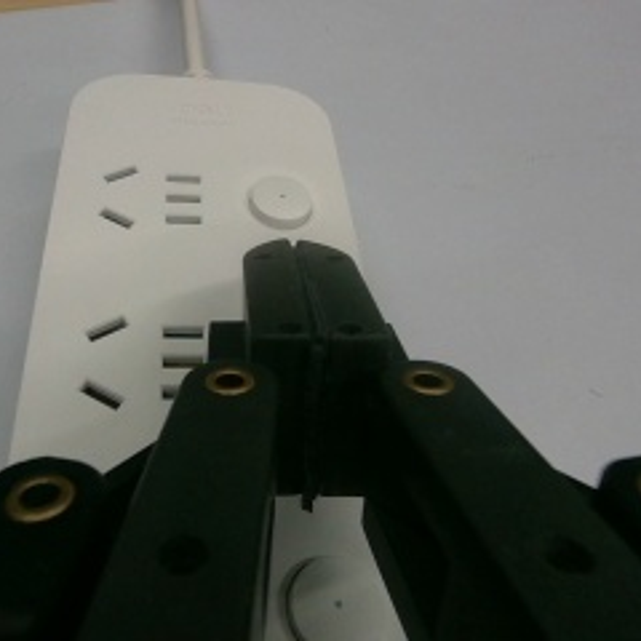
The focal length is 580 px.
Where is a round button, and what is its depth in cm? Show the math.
Position in the image: (281, 204)
Opposite edges: (249, 202), (311, 202)
Apparent size = 311 - 249 = 62 px
True size ≈ 1.4 cm
Distance = focal length * true size / apparent size = 580 * 1.4 / 62 = 13.1 cm
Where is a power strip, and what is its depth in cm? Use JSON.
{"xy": [126, 281], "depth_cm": 11.5}
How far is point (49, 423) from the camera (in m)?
0.097
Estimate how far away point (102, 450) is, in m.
0.095
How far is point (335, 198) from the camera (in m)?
0.137
